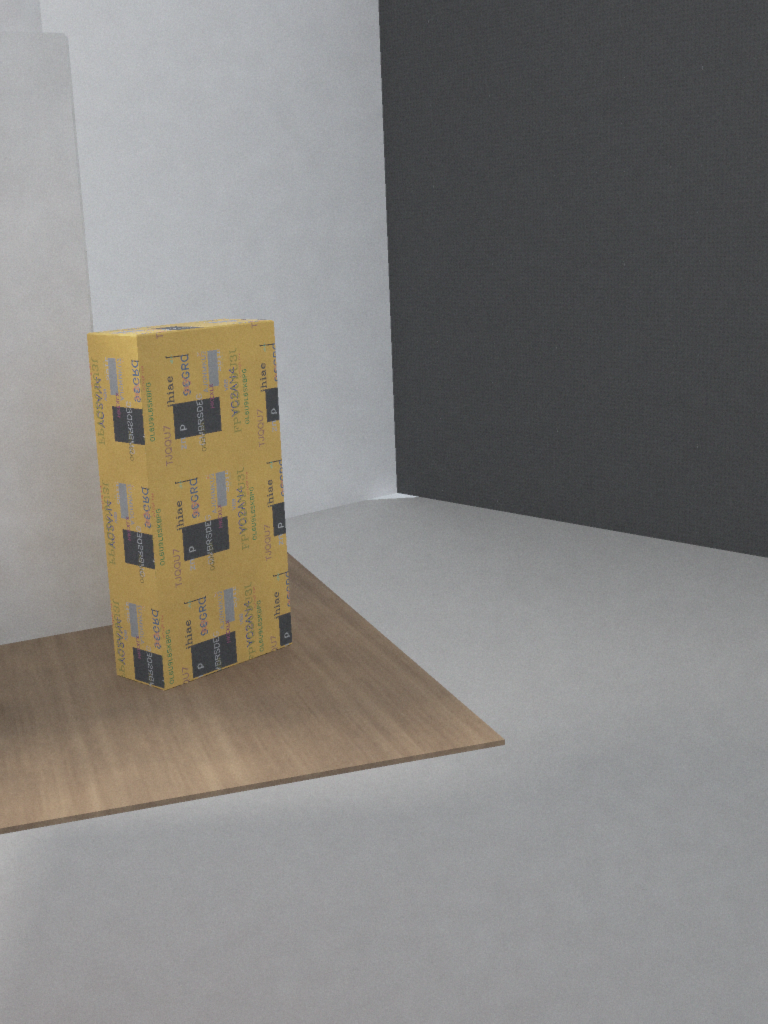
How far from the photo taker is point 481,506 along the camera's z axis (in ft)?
17.100

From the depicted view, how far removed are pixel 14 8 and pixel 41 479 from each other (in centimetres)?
77.6

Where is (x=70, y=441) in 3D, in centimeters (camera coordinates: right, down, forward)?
(-17.6, -4.0, 72.4)

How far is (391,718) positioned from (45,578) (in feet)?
0.806

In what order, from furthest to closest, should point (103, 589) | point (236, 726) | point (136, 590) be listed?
point (103, 589), point (136, 590), point (236, 726)

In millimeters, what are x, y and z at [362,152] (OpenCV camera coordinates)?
(-86, -1446, 5184)

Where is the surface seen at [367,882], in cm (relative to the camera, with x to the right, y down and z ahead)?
(-2.9, 65.2, 226.7)

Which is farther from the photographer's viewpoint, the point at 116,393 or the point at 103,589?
the point at 103,589

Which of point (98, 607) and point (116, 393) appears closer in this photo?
point (116, 393)

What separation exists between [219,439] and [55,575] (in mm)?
153

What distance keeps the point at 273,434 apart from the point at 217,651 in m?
0.116

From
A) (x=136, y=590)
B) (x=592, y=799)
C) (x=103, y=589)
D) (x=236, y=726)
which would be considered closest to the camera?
(x=236, y=726)

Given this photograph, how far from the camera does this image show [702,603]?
12.509 ft

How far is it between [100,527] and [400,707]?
9.17 inches

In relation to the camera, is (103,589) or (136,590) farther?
(103,589)

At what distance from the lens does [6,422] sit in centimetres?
70.6

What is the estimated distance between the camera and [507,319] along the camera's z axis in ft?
16.192

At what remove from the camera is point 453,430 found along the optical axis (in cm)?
525.2

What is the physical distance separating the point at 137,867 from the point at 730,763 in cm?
123.1

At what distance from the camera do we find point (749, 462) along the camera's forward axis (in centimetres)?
427.3

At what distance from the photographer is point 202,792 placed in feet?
1.717

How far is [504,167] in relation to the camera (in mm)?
4814

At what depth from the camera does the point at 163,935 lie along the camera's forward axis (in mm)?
2122
